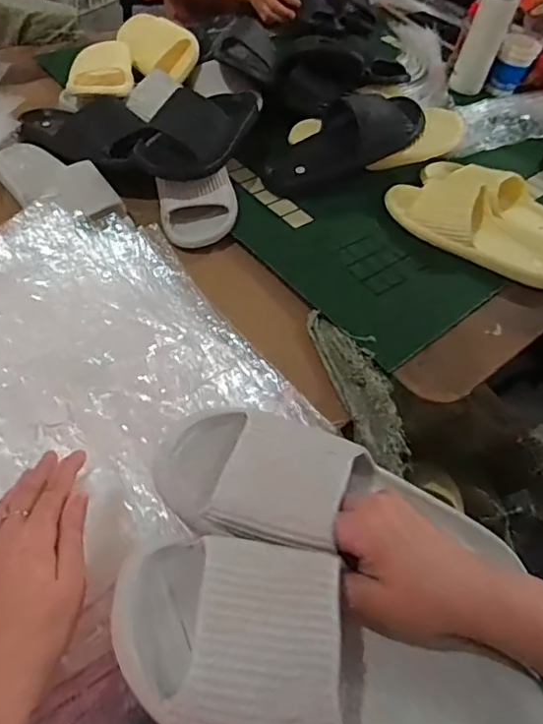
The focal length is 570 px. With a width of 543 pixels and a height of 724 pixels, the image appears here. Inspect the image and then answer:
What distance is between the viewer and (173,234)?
2.412 feet

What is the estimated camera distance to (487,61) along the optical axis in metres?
1.094

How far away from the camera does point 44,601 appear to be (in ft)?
1.213

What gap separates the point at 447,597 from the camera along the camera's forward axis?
1.292 feet

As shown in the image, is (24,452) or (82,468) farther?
(24,452)

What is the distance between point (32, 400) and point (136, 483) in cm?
13.0

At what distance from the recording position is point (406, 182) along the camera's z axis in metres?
0.864

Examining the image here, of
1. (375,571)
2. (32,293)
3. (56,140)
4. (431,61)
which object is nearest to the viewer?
(375,571)

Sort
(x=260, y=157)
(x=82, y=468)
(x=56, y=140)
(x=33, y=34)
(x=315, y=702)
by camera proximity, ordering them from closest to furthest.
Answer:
1. (x=315, y=702)
2. (x=82, y=468)
3. (x=56, y=140)
4. (x=260, y=157)
5. (x=33, y=34)

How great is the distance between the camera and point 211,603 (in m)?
0.374

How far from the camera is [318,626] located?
365 mm

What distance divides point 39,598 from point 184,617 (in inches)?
3.69

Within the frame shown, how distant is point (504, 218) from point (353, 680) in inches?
26.58

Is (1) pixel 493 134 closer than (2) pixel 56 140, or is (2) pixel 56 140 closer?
(2) pixel 56 140

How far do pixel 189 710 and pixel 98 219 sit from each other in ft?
1.750

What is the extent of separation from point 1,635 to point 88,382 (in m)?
0.243

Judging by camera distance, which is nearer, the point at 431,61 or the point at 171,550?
the point at 171,550

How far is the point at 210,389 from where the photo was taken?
1.842 feet

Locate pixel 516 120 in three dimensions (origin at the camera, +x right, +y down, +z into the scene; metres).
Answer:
(0.448, -0.447, 1.045)

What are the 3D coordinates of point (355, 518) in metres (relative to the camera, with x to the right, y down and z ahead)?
(0.052, 0.099, 0.400)

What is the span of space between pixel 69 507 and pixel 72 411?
0.471 ft

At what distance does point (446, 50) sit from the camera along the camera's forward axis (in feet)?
4.026

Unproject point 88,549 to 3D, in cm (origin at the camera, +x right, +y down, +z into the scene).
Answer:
(-14.5, 14.3, 46.0)
